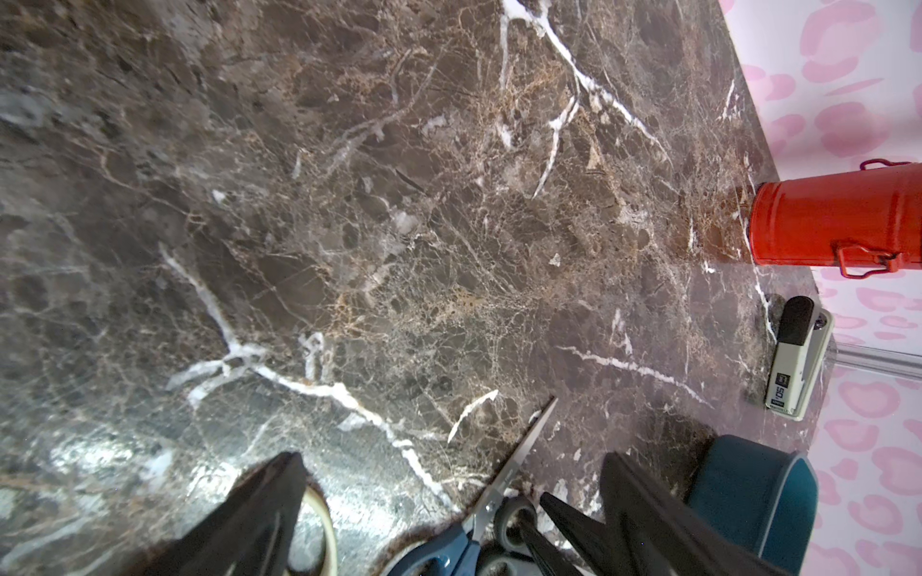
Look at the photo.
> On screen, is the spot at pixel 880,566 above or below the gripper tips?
below
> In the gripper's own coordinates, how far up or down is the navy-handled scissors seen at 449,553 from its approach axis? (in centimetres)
13 down
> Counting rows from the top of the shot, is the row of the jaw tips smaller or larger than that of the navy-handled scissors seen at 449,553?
smaller
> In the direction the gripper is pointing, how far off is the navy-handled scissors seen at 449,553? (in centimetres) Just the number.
4
